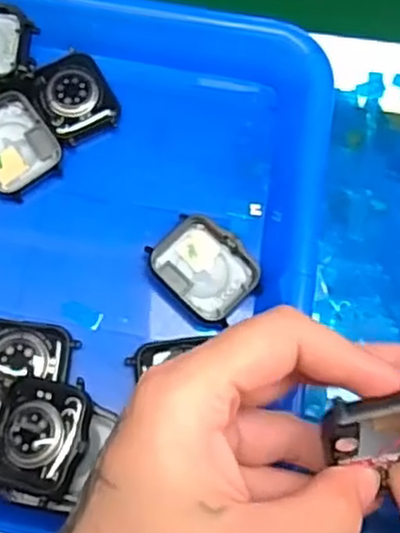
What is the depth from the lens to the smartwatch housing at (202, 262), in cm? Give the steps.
Edge pixels: (168, 232), (240, 304)
Physical size across the line of sight ≈ 4.6 cm
Apparent size = sqrt((240 - 168)^2 + (304 - 232)^2) = 102 px
Focal length ≈ 690 px
Depth = focal length * physical size / apparent size = 690 * 4.6 / 102 = 31.1 cm
